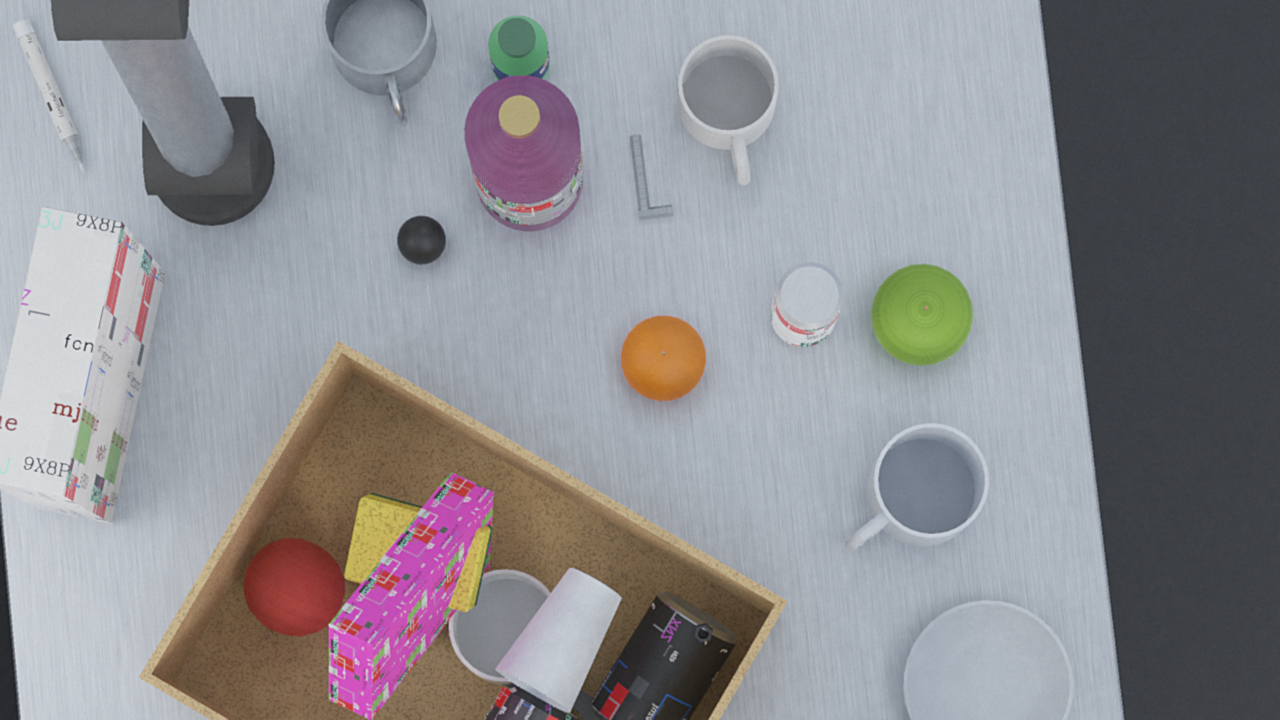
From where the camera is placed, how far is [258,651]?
3.46 metres

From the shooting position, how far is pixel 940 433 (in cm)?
341.8

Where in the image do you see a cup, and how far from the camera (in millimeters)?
(561, 640), 3297 millimeters

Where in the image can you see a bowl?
(988, 667)

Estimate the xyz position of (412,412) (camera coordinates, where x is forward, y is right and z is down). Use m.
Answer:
(3.483, -0.184, 0.042)

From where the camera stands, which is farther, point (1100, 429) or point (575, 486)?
point (1100, 429)

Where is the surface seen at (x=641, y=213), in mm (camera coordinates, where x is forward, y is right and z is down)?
(3495, 1, -119)

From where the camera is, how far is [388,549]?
10.985ft

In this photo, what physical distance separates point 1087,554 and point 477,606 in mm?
493

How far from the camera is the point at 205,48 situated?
351.8 centimetres

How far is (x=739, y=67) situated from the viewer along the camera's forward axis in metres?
3.51

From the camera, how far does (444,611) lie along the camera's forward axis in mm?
3339

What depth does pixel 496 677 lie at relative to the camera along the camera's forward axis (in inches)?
133.05

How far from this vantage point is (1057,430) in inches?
137.20

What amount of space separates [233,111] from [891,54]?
54.4 cm

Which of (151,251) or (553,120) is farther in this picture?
(151,251)

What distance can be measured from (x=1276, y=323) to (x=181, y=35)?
5.758 feet

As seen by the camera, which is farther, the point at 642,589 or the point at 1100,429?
the point at 1100,429

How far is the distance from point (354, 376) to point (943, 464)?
0.48m
